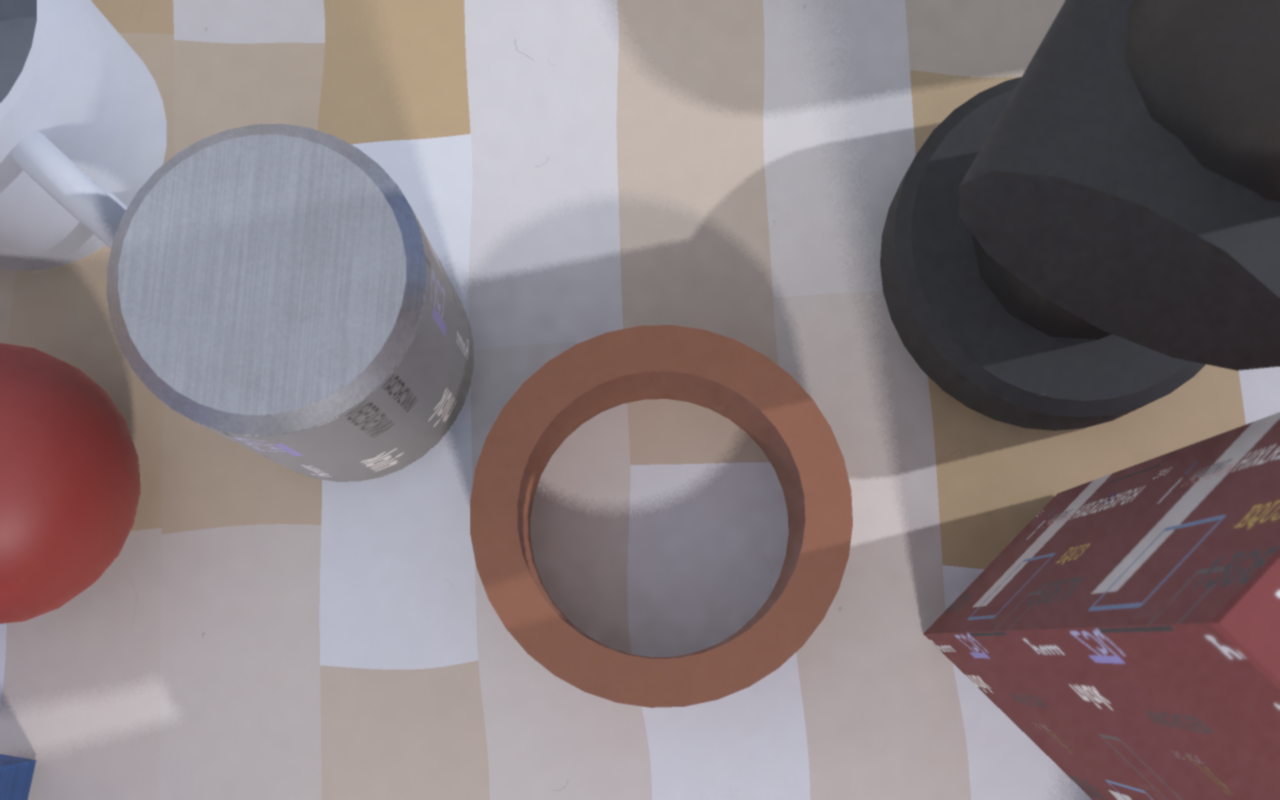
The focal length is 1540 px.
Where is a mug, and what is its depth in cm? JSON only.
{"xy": [74, 117], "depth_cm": 40.4}
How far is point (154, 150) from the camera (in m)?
0.462
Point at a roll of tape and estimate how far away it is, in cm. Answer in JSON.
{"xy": [715, 388], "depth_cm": 42.2}
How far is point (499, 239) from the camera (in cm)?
46.7
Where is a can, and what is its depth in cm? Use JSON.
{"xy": [291, 303], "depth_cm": 35.1}
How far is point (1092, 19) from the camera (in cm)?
31.2
